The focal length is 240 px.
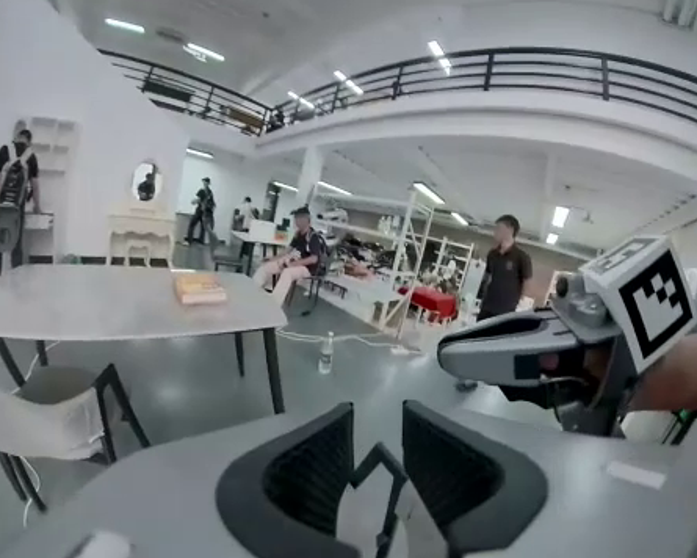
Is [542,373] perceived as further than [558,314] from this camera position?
No

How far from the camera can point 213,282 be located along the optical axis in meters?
0.874

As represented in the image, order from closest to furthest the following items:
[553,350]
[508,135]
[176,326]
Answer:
1. [553,350]
2. [176,326]
3. [508,135]

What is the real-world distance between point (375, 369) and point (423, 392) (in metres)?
0.470

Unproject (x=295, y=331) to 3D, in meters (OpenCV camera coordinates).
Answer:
(-0.559, 0.542, 2.416)

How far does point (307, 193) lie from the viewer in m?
3.792

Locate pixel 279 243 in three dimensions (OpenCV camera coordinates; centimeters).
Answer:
(-92.3, -47.2, 312.9)

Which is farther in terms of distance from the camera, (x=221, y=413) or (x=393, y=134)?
(x=393, y=134)

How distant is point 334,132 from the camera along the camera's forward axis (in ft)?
10.825

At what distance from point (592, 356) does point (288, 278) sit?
269.9 centimetres

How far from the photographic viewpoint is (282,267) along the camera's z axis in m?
2.847

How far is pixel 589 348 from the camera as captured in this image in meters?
0.093

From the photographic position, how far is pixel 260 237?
3004 millimetres

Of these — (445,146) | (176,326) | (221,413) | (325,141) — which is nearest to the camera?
(176,326)

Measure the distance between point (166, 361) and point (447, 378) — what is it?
7.805 ft

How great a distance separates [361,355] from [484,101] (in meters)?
2.868

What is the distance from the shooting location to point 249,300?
0.938 m

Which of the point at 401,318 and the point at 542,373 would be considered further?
the point at 401,318

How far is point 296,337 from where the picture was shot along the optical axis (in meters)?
2.280

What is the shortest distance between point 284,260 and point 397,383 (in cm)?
188.6

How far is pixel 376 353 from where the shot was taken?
229.1cm

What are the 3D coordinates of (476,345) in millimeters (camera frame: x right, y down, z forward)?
(90, 47, 147)

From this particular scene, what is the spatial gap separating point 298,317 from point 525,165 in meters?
3.526
